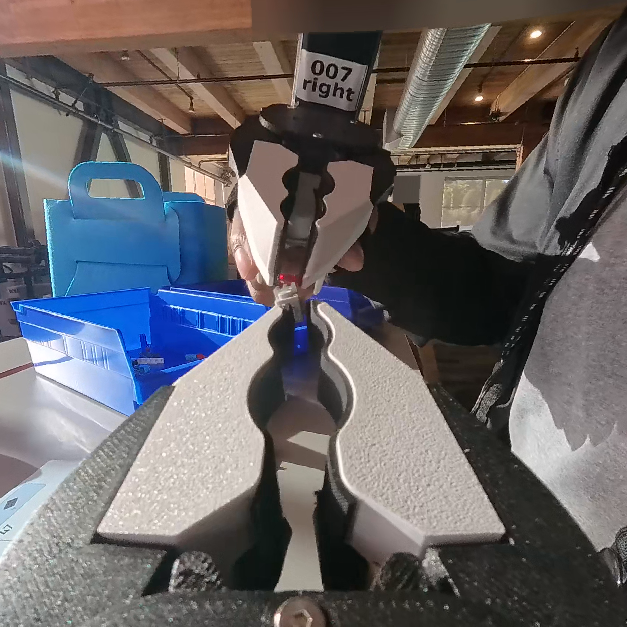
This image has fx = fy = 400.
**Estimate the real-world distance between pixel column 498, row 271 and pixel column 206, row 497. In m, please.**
0.384

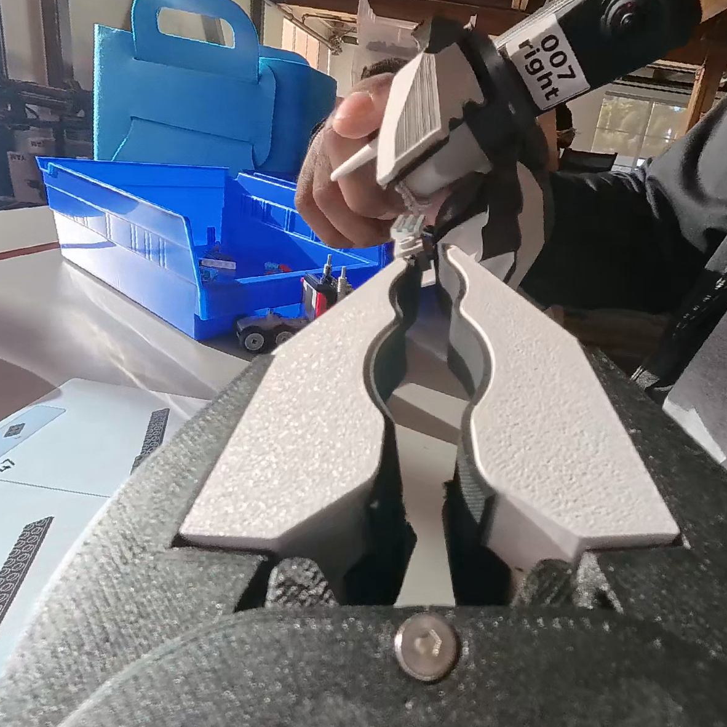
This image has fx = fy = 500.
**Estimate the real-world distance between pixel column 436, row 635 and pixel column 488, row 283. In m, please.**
0.078

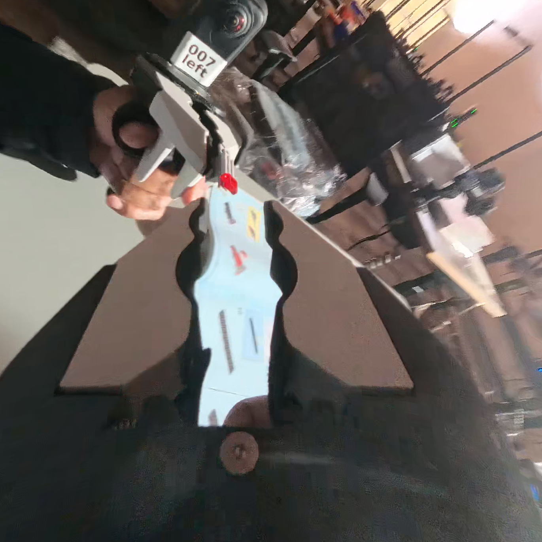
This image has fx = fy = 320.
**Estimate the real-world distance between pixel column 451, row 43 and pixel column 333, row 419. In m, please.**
6.330

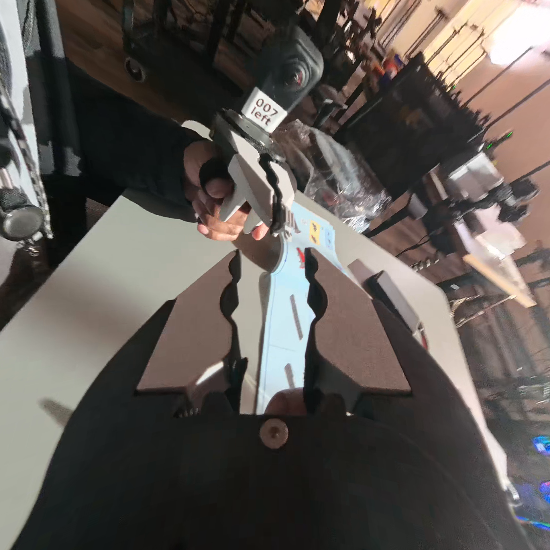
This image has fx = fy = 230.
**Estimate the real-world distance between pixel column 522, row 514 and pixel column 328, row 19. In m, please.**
4.279

